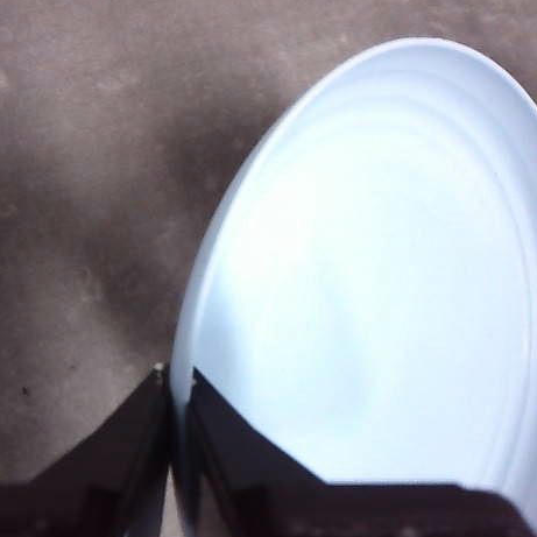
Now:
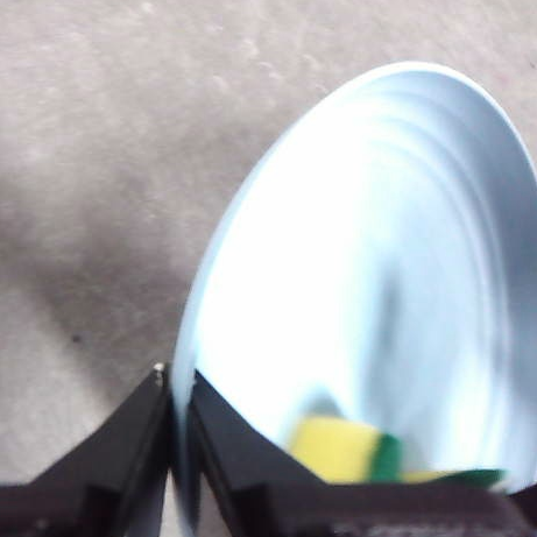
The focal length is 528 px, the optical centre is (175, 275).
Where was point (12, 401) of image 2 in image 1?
hidden
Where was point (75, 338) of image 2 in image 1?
hidden
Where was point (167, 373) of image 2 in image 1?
on the gripper
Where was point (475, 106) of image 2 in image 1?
moved
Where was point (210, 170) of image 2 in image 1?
hidden
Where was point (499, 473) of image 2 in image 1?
out of view
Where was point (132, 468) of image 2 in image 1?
on the gripper
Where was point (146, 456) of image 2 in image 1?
on the gripper
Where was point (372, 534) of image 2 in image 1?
on the gripper
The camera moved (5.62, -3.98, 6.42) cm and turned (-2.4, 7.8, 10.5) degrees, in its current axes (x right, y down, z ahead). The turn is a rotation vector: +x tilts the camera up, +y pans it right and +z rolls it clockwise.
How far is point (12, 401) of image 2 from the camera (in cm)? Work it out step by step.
Match in image 1: hidden, so can't triangulate
Depth by eye ≈ 26.3 cm
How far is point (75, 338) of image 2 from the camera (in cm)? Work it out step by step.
Match in image 1: hidden, so can't triangulate
Depth by eye ≈ 28.0 cm
